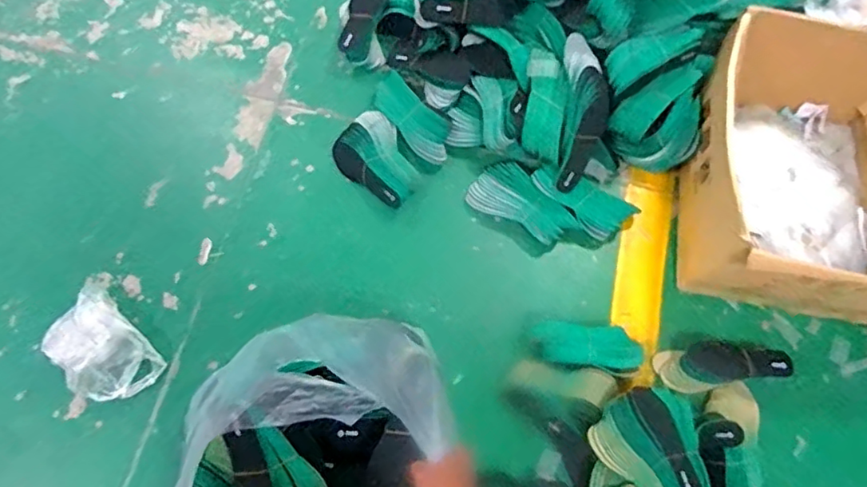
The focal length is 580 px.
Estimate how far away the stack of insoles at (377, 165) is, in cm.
161.7
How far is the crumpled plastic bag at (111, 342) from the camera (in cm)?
138.5
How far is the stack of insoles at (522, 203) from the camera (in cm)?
158.0
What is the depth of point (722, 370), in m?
1.440
